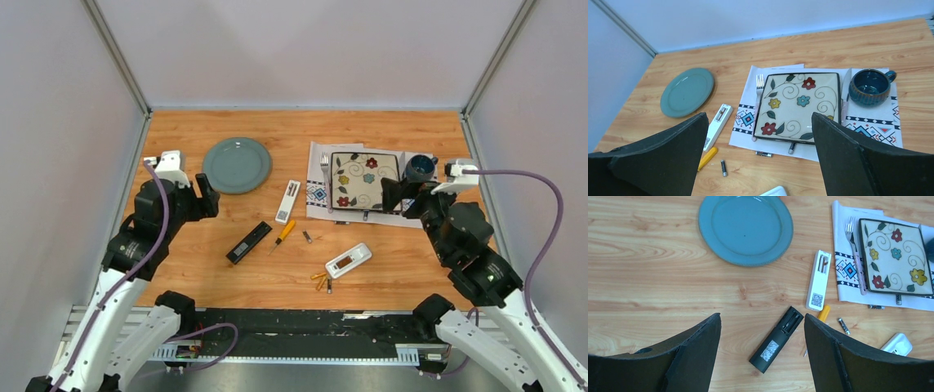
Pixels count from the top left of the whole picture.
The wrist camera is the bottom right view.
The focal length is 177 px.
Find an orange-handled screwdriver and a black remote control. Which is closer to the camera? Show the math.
Orange-handled screwdriver: pixel (823, 312), depth ≈ 40.7 cm
Black remote control: pixel (776, 339), depth ≈ 36.6 cm
Depths: 36.6 < 40.7
Answer: black remote control
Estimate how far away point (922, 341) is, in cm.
46.1
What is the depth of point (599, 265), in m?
0.341
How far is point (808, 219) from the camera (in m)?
0.471
